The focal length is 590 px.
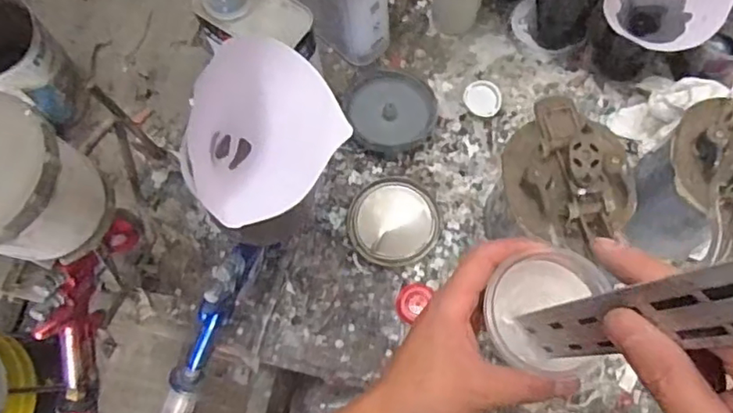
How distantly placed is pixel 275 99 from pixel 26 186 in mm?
168

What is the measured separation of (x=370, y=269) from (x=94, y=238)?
0.915ft

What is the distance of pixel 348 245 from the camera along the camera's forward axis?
63.2cm

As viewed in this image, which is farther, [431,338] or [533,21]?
[533,21]

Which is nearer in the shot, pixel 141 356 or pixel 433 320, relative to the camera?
pixel 433 320

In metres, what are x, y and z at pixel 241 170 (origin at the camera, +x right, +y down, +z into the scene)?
(-0.091, -0.026, 0.430)

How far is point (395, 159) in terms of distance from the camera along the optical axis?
0.664 meters

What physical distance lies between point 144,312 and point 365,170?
0.930ft

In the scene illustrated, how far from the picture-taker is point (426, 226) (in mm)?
627

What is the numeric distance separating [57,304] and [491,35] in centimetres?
55.2

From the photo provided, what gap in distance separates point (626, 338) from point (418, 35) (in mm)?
560

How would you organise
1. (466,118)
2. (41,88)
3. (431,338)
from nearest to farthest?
1. (431,338)
2. (41,88)
3. (466,118)

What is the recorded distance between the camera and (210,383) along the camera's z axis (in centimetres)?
139.1

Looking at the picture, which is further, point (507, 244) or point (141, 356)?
point (141, 356)

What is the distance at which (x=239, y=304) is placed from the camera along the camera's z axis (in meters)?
0.629

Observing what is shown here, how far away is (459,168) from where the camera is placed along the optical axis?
662 mm

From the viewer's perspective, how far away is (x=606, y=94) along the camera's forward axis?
2.248ft

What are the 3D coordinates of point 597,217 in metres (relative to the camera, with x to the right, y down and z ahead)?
(0.185, 0.009, 0.473)

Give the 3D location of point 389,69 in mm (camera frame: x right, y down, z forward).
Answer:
(27, -163, 699)

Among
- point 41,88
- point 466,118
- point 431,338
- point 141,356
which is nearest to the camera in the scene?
point 431,338

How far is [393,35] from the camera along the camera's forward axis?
730mm

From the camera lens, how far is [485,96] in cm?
67.4

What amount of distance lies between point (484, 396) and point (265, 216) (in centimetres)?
17.6
